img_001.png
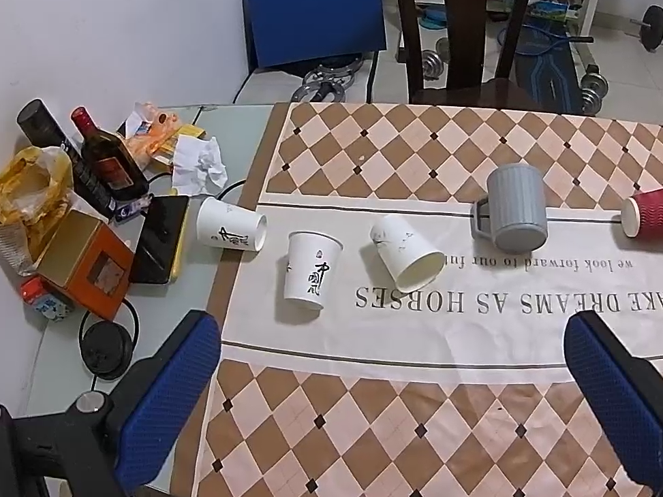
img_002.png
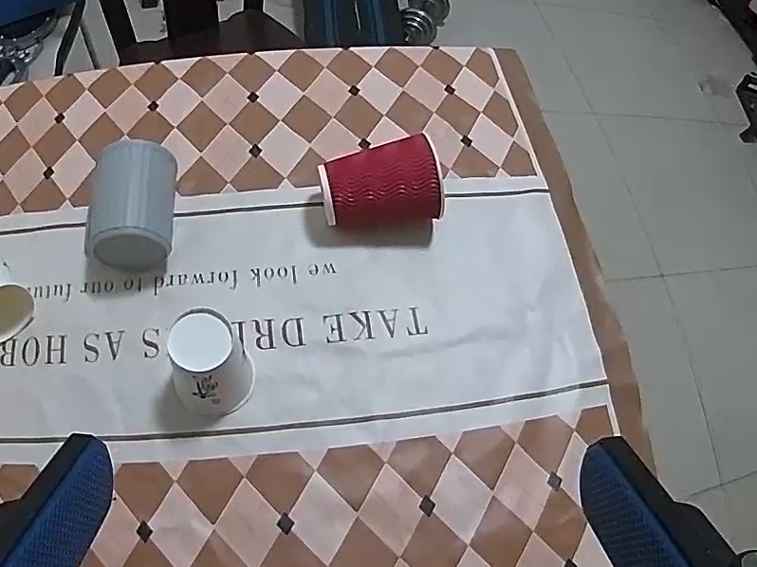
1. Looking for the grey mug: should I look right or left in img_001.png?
right
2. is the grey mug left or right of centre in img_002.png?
left
